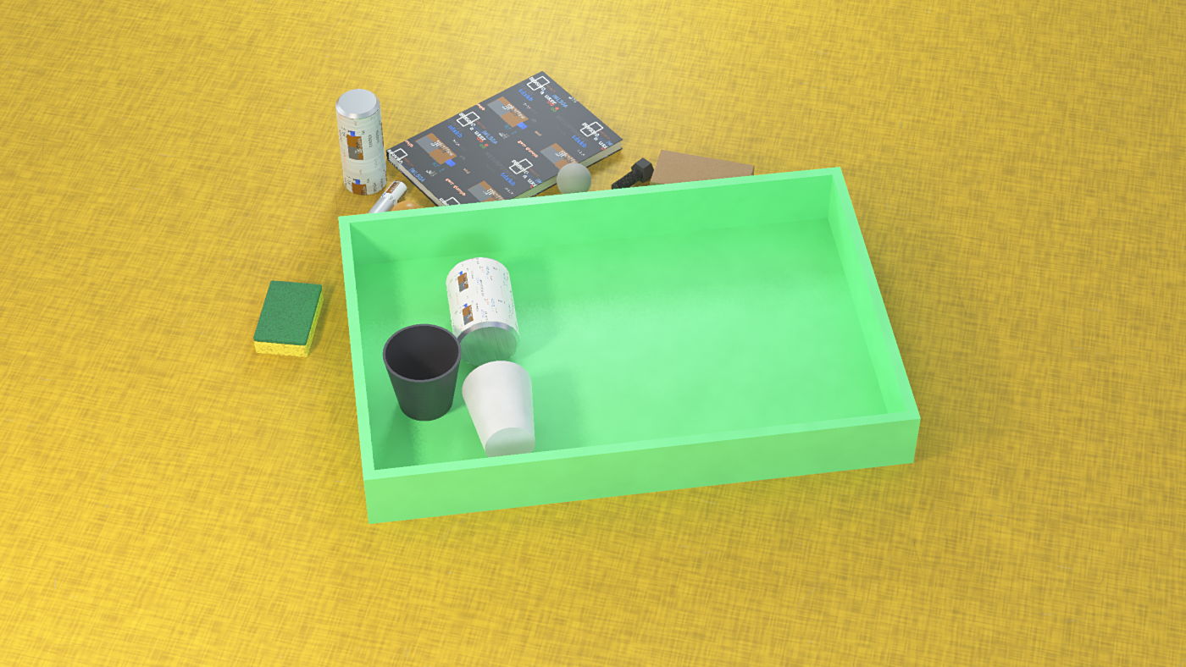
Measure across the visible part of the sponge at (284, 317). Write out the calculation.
True span ≈ 6.6 cm
Opposite edges: (262, 311), (315, 326)
Span in the image = √((315 − 262)² + (326 − 311)²) = 55 px
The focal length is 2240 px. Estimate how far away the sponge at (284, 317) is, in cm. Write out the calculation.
Depth = focal length × true span ÷ span in the image = 2240 × 6.6 ÷ 55 = 268.8 cm
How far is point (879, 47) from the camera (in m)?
2.946
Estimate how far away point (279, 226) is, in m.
2.719
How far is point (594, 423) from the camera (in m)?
2.503
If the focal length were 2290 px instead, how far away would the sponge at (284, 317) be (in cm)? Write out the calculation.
Depth = focal length × true span ÷ span in the image = 2290 × 6.6 ÷ 55 = 274.8 cm
